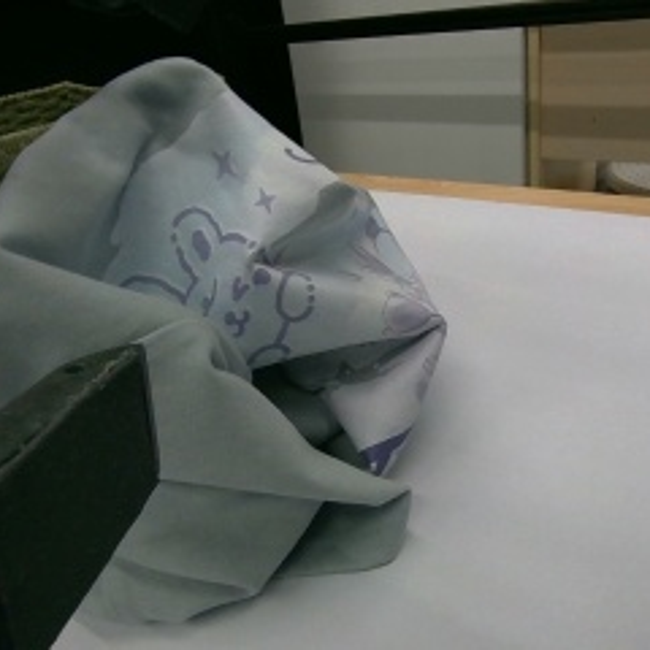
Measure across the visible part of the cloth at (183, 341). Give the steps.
True span ≈ 17.7 cm
Edge pixels: (35, 142), (353, 570)
Span in pixels = sqrt((353 - 35)^2 + (570 - 142)^2) = 533 px
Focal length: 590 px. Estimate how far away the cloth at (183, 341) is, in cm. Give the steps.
Depth = focal length * true span / span in pixels = 590 * 17.7 / 533 = 19.6 cm
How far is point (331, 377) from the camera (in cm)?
22.8
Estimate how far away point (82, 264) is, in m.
0.190
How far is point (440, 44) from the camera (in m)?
1.532
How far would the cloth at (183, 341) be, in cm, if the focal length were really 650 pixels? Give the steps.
Depth = focal length * true span / span in pixels = 650 * 17.7 / 533 = 21.6 cm
